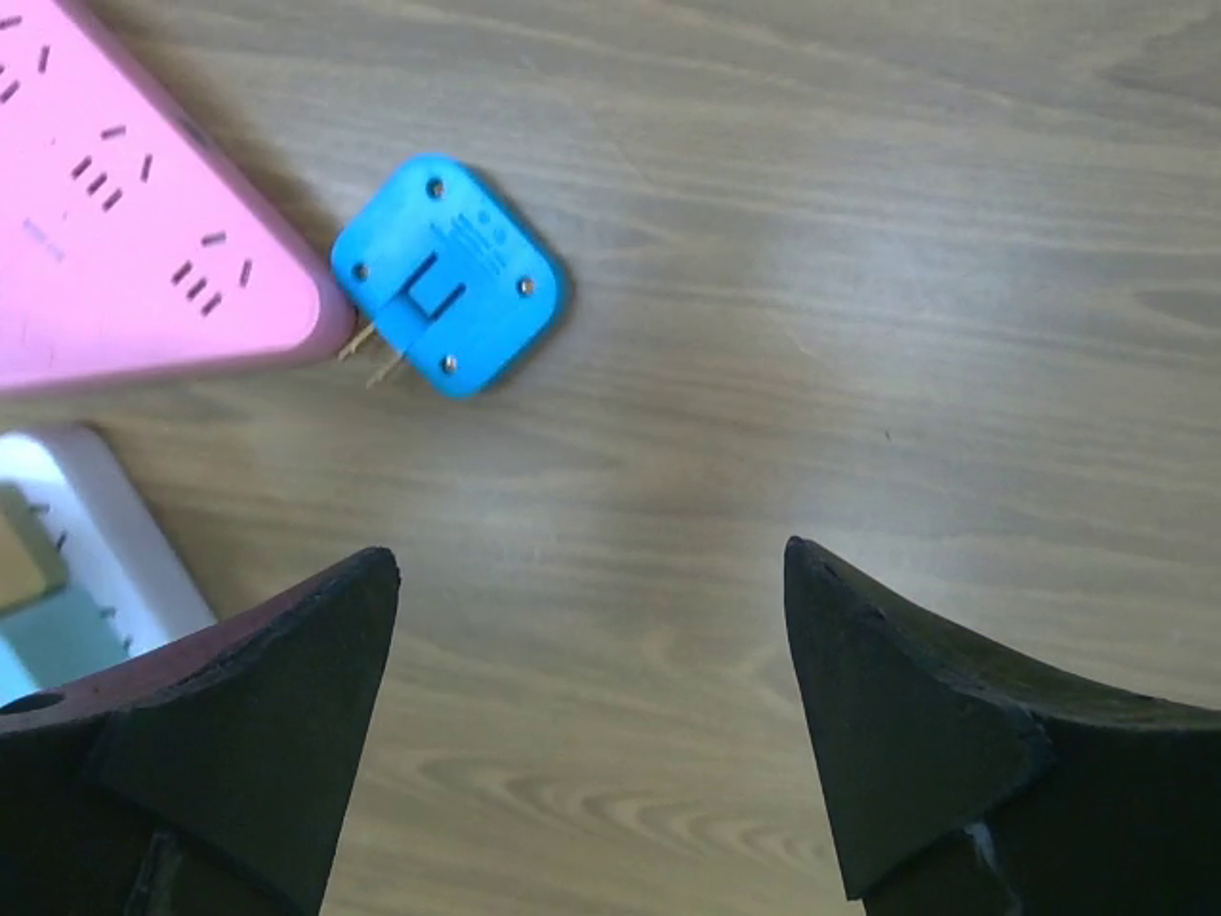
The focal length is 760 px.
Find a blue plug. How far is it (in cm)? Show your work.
Pixel: (449, 277)
Edge pixels: (361, 213), (512, 364)
Span in the image = √((512 − 361)² + (364 − 213)²) = 214 px
Physical span ≈ 6.4 cm
Depth = focal length × physical span ÷ span in the image = 760 × 6.4 ÷ 214 = 22.7 cm
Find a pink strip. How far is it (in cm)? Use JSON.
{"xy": [115, 212], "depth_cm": 22.1}
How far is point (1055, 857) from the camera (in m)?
0.06
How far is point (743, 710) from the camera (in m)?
0.27
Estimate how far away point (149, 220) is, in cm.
22.2
